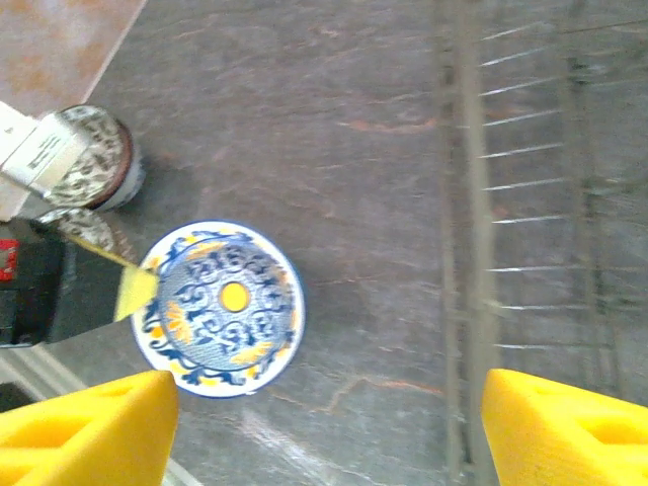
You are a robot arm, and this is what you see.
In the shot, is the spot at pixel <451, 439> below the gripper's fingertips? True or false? True.
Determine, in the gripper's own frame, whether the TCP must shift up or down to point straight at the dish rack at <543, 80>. Up.
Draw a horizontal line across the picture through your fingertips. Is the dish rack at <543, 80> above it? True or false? True.
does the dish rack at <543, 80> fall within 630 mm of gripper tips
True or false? True.
